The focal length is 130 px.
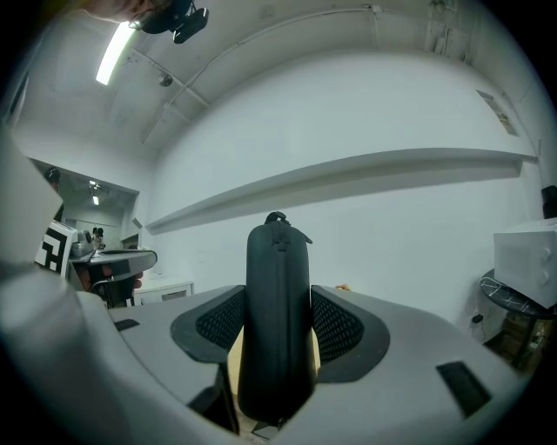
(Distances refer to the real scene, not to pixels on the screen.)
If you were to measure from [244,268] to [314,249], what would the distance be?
1.719 feet

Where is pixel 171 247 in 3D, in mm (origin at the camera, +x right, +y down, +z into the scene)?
(-1437, 341, 1460)

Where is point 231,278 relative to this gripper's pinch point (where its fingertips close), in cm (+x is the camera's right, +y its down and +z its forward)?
(-36.8, 39.8, 85.7)

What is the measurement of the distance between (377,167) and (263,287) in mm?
891

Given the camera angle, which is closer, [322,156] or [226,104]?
[322,156]

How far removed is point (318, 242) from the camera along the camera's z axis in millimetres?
744

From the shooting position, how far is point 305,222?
2.599 feet

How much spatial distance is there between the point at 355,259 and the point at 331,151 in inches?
23.78

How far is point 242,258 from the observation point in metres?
0.942

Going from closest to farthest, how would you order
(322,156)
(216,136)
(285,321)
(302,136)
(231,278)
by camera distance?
(285,321), (322,156), (302,136), (231,278), (216,136)

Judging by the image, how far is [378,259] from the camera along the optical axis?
23.51 inches

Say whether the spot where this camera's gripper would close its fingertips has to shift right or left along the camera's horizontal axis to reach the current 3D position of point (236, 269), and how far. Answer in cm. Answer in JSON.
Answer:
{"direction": "left", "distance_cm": 31.6}

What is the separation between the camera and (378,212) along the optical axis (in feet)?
2.065

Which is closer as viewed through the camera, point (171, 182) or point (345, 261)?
point (345, 261)

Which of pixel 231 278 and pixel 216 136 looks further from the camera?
pixel 216 136

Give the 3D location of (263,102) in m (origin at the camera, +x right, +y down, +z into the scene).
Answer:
(-0.135, -1.075, 0.933)

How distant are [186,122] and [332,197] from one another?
8.525 ft

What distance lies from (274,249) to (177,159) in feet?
6.893

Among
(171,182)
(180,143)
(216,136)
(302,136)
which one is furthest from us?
(180,143)

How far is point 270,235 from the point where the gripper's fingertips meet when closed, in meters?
0.042

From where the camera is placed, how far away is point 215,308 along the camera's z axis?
0.071 meters

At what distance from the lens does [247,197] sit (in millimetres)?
1001

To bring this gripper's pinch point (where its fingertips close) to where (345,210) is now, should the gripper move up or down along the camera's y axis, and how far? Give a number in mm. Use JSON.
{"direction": "up", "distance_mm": 117}

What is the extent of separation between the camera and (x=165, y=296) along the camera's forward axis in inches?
53.67

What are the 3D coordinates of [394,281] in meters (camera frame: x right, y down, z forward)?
(0.630, 0.322, 0.539)

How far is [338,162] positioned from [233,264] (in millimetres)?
995

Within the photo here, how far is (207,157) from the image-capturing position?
1.091 m
